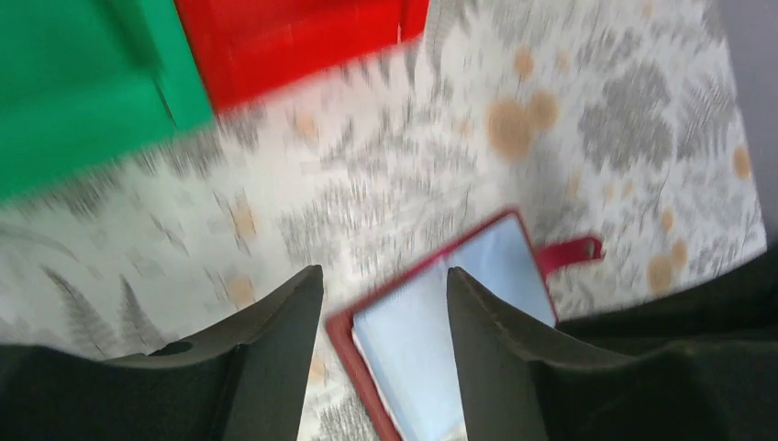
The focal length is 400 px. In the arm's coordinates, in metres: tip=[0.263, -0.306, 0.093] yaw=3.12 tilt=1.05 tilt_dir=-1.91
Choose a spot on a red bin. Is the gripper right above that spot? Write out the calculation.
Red bin: pixel (263, 41)
Going straight down, the gripper lands at: (319, 270)
Gap right in the image ≈ -0.044 m
Gap up in the image ≈ 0.093 m
Image right, in the arm's axes = (cos(yaw), sin(yaw)) = (cos(3.12), sin(3.12)) = (-1.000, 0.022)
Image up, in the arm's axes = (-sin(yaw), cos(yaw)) = (-0.022, -1.000)
Move = gap right × image right + gap up × image up = -0.044 × (-1.000, 0.022) + 0.093 × (-0.022, -1.000) = (0.042, -0.094) m
New position = tip + move = (0.263, -0.306) + (0.042, -0.094) = (0.305, -0.400) m
Distance to move = √(0.042² + (-0.094)²) = 0.103 m
Lined up (within 0.02 m)? 0.103 ≥ 0.02, so no
